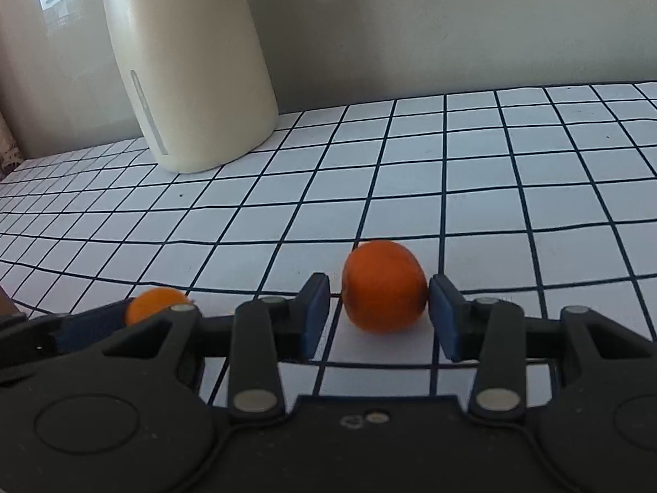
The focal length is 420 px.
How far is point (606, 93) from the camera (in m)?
0.331
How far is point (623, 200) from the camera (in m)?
0.212
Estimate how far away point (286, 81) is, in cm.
43.2
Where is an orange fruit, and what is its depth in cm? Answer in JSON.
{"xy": [383, 280], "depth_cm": 14.1}
